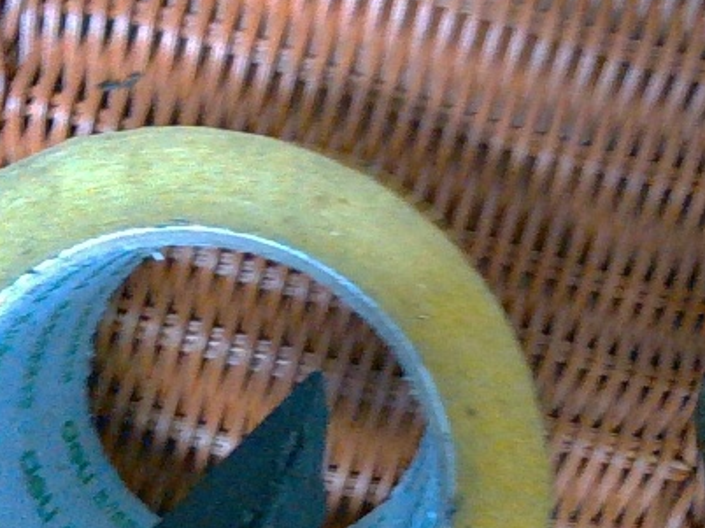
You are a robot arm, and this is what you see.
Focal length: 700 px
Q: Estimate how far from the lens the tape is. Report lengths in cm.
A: 11.4 centimetres
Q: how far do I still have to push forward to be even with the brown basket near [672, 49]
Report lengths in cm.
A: 7.5 centimetres
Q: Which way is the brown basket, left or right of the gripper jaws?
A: Right
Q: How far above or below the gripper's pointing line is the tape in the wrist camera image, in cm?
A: Down by 2.6 centimetres
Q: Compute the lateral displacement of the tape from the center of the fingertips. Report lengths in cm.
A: Left by 7.9 centimetres
